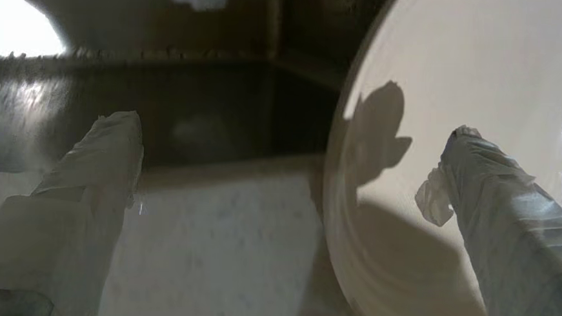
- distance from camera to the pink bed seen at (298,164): pink bed not visible
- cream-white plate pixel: (516,74)
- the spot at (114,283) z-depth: 0.143 m
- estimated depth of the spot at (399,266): 0.180 m
